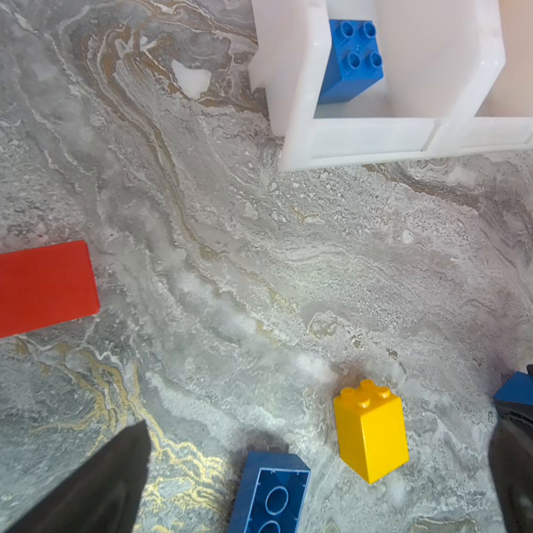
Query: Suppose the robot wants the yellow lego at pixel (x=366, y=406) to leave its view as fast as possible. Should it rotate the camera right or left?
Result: Left
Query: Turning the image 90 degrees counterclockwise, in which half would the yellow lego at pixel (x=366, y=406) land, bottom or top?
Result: Top
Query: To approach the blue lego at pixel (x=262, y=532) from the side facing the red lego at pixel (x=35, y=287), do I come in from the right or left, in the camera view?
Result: Left
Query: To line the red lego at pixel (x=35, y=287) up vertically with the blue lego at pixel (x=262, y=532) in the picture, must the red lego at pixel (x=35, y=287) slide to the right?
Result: Yes
